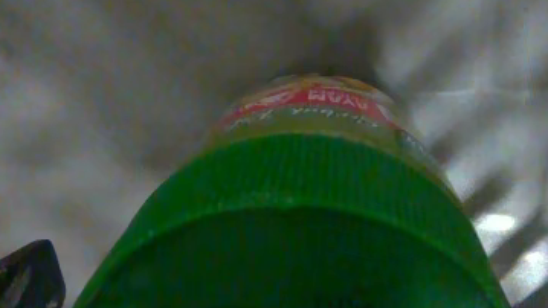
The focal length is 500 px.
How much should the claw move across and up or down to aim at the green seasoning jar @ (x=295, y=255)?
Left 0.1 inches, up 0.9 inches.
